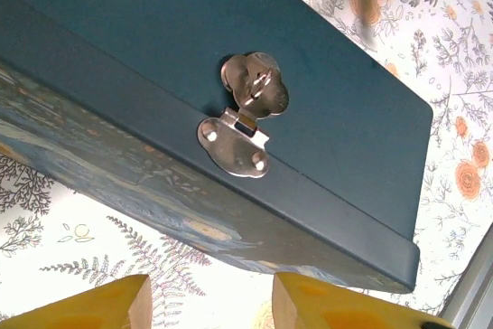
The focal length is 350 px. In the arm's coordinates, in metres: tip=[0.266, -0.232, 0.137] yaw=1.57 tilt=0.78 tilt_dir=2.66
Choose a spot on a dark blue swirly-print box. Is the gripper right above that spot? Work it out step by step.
Dark blue swirly-print box: pixel (94, 59)
Going straight down, the gripper lands at: (125, 263)
Error right in the picture ≈ -0.035 m
Error up in the picture ≈ 0.056 m
Picture right, in the arm's axes = (cos(yaw), sin(yaw)) = (cos(1.57), sin(1.57)) = (0.001, 1.000)
Picture up, in the arm's axes = (-sin(yaw), cos(yaw)) = (-1.000, 0.001)
Move = error right · picture right + error up · picture up = -0.035 · (0.001, 1.000) + 0.056 · (-1.000, 0.001) = (-0.056, -0.035) m
New position = tip + move = (0.266, -0.232) + (-0.056, -0.035) = (0.210, -0.267) m
Length of the move = √((-0.056)² + (-0.035)²) = 0.066 m
Lined up (within 0.02 m)? 0.066 ≥ 0.02, so no
